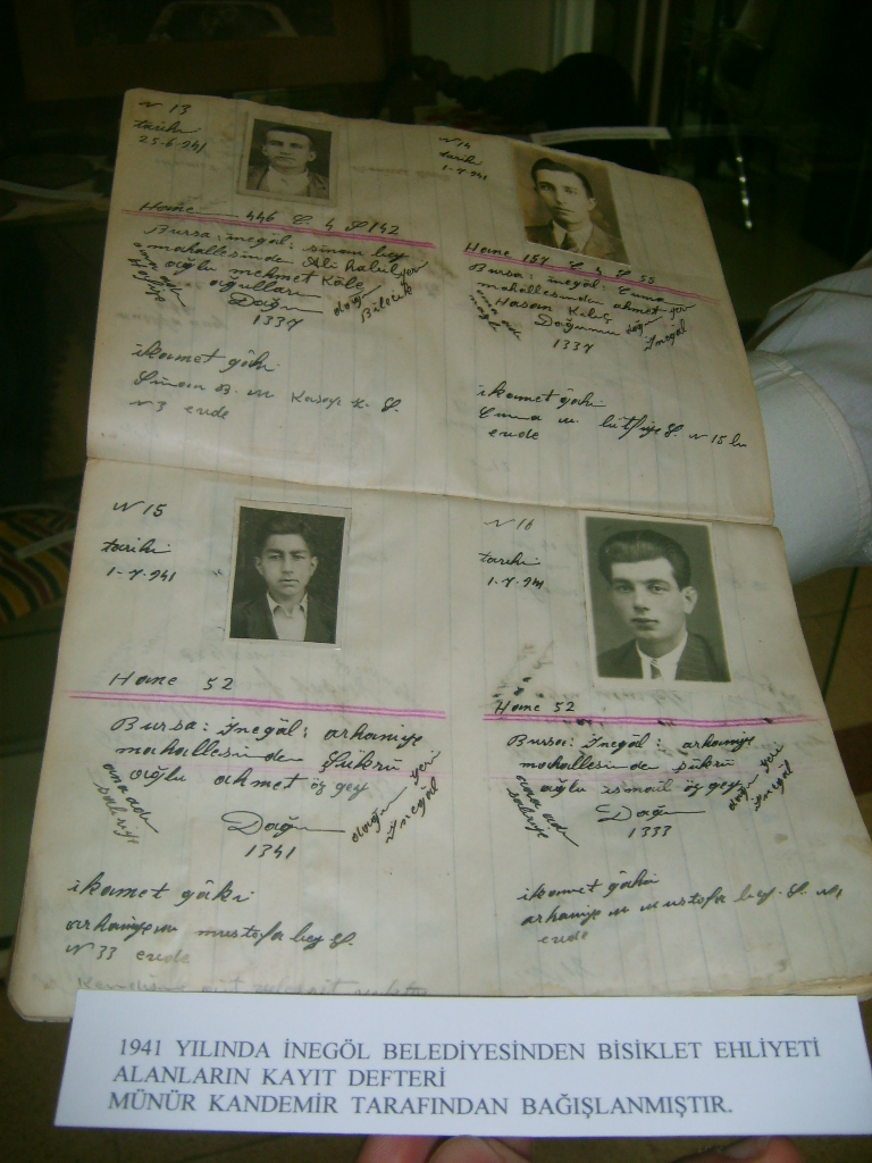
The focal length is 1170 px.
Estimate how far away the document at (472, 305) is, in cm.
37.1
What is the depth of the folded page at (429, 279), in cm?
37.1
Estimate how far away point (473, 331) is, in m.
0.367
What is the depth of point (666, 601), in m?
0.332
